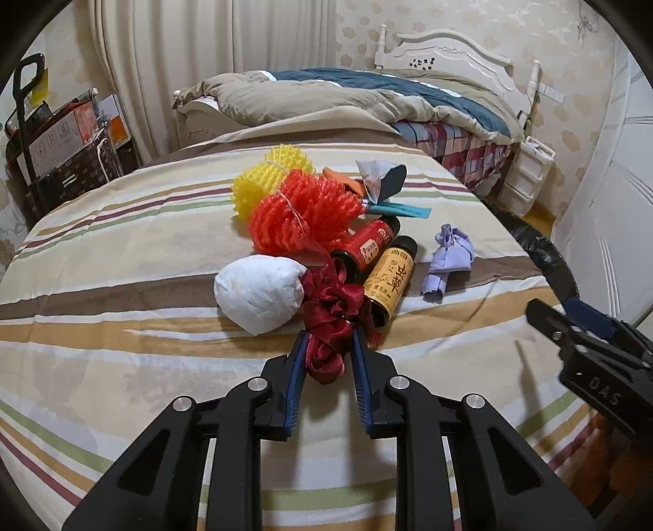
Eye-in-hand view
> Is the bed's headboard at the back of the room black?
No, the headboard is white.
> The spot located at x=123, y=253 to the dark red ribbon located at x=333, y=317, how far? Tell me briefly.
Around 0.208m.
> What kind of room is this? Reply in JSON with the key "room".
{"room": "bedroom"}
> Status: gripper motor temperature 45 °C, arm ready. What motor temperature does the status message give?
45 °C
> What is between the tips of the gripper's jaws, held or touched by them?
A dark red cloth bundle
